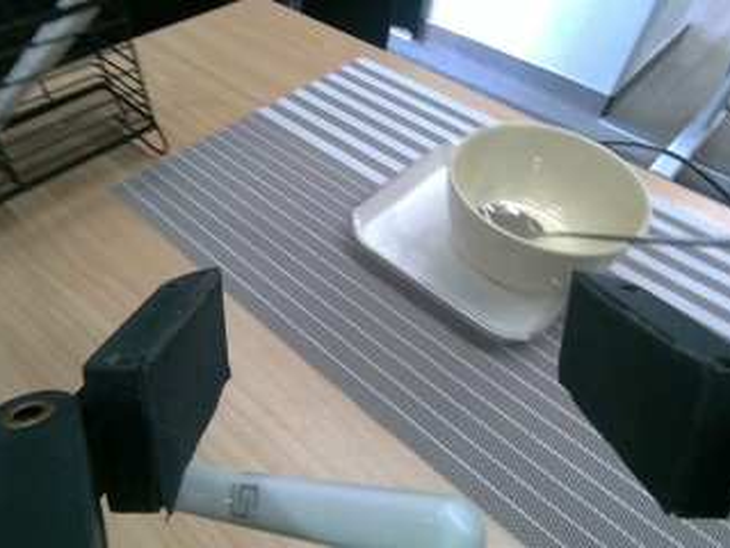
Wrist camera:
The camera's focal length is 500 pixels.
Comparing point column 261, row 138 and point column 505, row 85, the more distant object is point column 505, row 85.
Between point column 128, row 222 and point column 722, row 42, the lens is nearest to point column 128, row 222.
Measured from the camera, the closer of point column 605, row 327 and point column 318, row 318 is point column 605, row 327.
